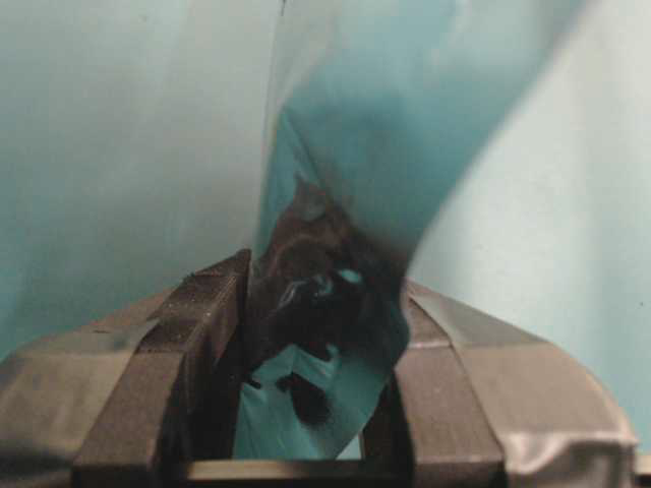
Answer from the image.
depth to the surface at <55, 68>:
0.180 m
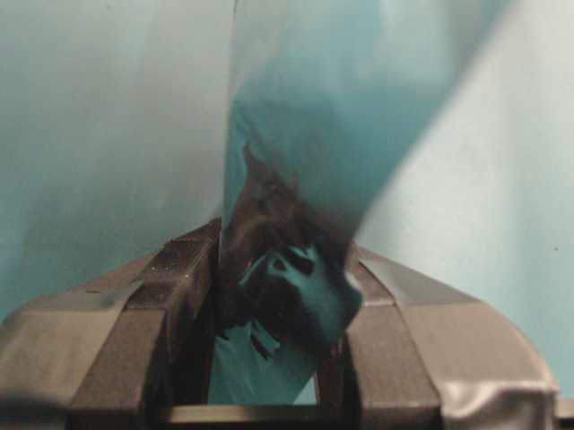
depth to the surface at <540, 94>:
0.199 m
